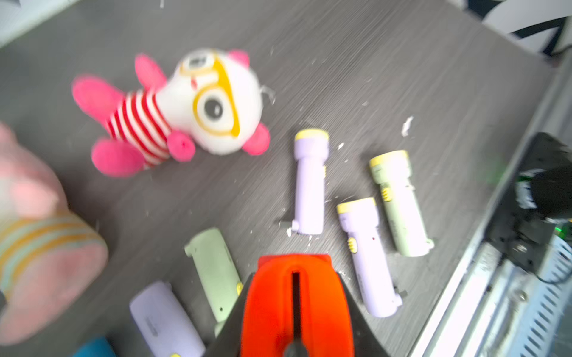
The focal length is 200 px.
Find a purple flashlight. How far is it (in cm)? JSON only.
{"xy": [164, 318], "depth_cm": 19.7}
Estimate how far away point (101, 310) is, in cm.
22.8
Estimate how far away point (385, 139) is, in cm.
30.6
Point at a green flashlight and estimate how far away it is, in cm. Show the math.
Position in the image: (216, 272)
Edges: (202, 285), (237, 272)
Apparent size = sqrt((237 - 202)^2 + (285 - 272)^2) = 37 px
Physical size ≈ 3.9 cm
Distance from the camera = focal length * physical size / apparent size = 200 * 3.9 / 37 = 21.1 cm
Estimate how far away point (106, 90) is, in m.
0.221
